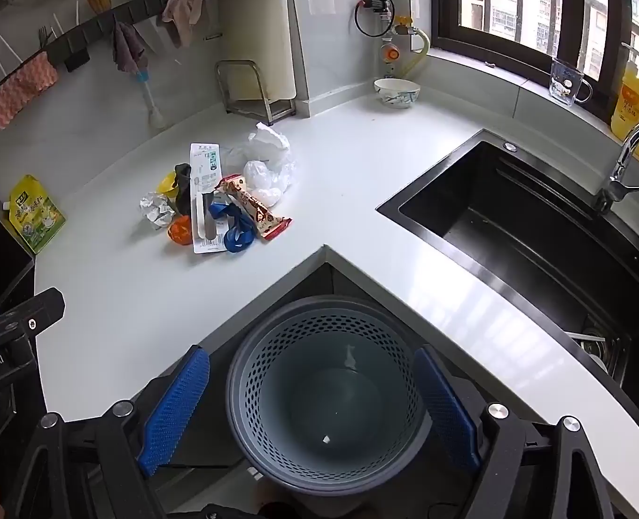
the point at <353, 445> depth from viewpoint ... 46.7 cm.
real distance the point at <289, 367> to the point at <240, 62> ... 66.2 cm.
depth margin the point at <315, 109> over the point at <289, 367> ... 15.1 cm.
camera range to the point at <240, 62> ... 53.6 cm.
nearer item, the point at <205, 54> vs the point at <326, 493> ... The point at <326, 493>.
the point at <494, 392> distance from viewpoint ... 25.3 cm.
